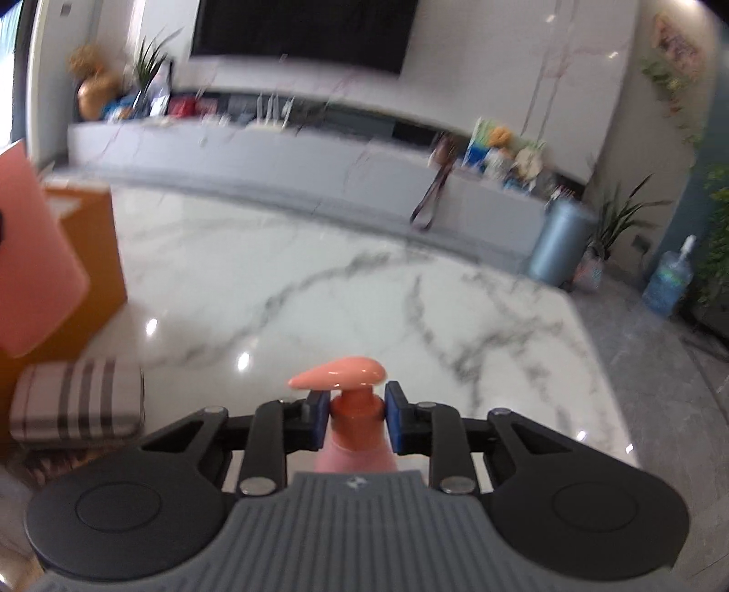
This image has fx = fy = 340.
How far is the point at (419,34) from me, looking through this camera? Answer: 1.275 meters
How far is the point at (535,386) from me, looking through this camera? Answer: 0.305 meters
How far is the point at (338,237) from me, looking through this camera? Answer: 0.465 meters
